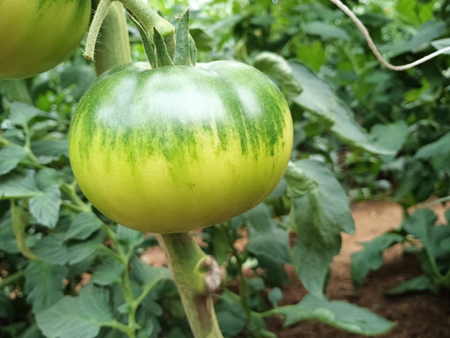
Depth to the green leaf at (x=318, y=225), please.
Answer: 37.6 centimeters.
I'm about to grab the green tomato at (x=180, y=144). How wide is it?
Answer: 7.5 centimeters.
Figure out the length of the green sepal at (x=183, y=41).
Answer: 2.0 centimeters.
